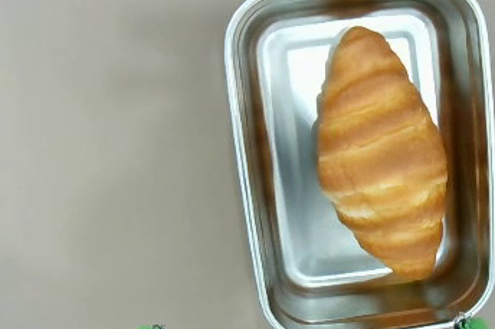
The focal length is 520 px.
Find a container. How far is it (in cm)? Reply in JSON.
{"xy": [327, 290], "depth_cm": 32.3}
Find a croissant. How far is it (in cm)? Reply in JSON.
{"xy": [382, 168], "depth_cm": 25.8}
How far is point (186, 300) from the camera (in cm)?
32.8
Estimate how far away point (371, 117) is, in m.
0.26
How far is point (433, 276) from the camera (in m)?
0.31
